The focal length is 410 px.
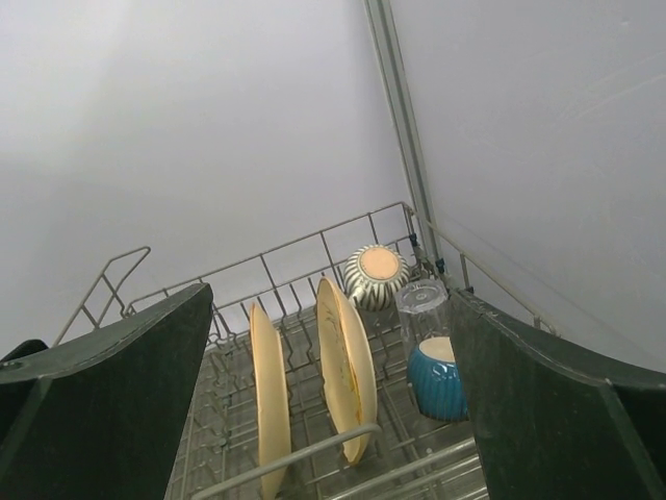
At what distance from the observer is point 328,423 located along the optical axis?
530 mm

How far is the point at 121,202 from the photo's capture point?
0.691 metres

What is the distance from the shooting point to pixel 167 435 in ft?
0.365

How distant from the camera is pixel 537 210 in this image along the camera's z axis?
46.2 cm

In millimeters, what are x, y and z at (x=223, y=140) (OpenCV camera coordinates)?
(-189, -185, 689)

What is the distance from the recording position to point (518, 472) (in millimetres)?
91

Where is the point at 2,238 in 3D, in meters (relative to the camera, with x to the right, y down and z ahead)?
(-0.554, -0.019, 0.672)

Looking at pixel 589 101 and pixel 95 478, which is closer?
pixel 95 478

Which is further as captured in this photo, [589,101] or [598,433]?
[589,101]

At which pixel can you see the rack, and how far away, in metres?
(298, 455), 0.262 metres

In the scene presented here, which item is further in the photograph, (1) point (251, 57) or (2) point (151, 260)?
(2) point (151, 260)

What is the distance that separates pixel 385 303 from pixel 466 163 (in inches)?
9.29

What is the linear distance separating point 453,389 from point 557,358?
0.337 metres

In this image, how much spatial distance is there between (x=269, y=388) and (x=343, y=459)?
0.193 m

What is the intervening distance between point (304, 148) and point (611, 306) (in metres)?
0.517

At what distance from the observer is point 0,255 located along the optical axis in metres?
0.682

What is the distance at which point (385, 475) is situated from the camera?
284 millimetres

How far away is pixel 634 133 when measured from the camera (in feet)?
1.020
